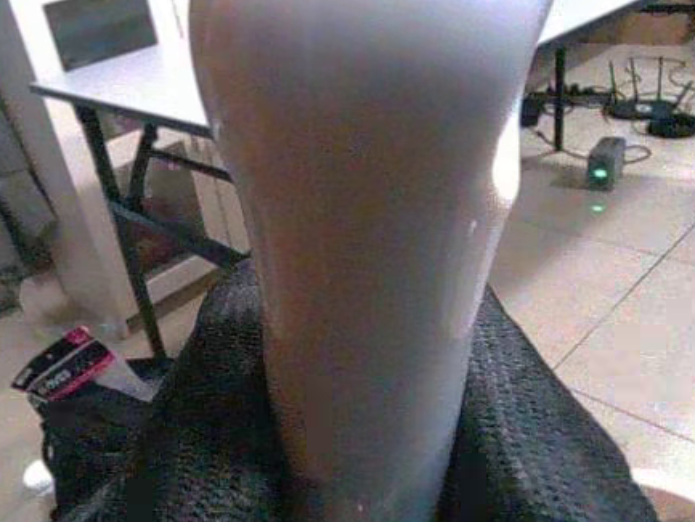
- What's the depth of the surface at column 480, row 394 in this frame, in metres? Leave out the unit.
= 0.069
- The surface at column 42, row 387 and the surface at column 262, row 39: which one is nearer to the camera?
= surface at column 262, row 39
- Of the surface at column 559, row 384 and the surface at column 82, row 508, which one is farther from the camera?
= surface at column 82, row 508
